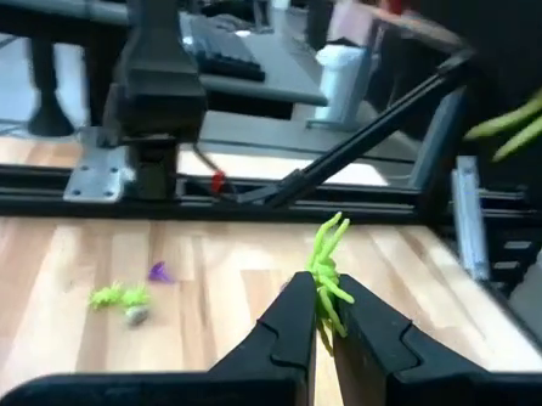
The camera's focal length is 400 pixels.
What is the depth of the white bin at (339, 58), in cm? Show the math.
Actual size ≈ 58.0 cm
Edges: (334, 120), (340, 45)
Apparent size = √((340 - 334)² + (120 - 45)²) = 75 px
Depth = focal length · actual size / apparent size = 400 · 58.0 / 75 = 309.3 cm
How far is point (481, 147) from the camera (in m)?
0.48
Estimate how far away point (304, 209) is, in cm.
47.2
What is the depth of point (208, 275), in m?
0.37
